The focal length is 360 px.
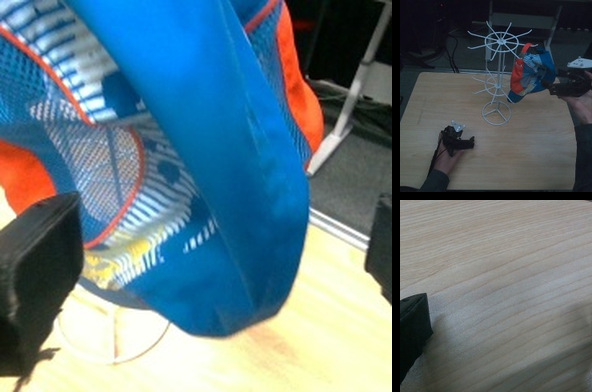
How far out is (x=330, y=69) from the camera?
205.3 centimetres

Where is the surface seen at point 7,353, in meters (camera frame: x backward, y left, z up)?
(-0.069, 0.037, -0.031)

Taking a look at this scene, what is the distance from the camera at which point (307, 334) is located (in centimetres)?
41.0

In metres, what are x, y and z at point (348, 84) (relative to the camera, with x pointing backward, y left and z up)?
(-2.045, -0.874, 0.642)

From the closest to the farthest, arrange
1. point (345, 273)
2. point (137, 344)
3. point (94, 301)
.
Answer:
1. point (137, 344)
2. point (94, 301)
3. point (345, 273)

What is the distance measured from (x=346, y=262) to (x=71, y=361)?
0.366m

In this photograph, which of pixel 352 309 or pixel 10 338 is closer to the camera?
pixel 10 338

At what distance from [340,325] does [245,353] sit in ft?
0.397

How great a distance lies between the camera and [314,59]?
6.798ft

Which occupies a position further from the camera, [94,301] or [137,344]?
[94,301]

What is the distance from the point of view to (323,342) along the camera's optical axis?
0.404 metres

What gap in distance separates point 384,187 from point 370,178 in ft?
0.225

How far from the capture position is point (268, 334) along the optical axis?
0.407 meters

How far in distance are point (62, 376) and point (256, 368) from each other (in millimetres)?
204

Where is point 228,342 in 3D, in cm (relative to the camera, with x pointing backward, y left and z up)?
(-39.7, -3.5, -16.3)

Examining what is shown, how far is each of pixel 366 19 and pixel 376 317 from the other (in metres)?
1.832

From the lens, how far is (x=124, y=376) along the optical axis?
365 mm

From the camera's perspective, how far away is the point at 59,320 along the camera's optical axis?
0.403 metres

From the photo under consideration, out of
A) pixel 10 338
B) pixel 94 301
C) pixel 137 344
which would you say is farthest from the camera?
pixel 94 301

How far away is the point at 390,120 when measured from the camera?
1911mm

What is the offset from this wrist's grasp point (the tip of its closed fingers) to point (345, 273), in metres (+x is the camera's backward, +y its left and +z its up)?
(-0.358, -0.190, -0.096)

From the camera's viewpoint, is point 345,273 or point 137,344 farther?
point 345,273

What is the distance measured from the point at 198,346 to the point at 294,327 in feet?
0.379

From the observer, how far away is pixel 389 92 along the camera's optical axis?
1522 millimetres

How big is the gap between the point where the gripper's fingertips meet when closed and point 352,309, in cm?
39.4

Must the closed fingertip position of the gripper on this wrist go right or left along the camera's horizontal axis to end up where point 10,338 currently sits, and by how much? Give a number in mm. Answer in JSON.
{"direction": "left", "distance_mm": 42}
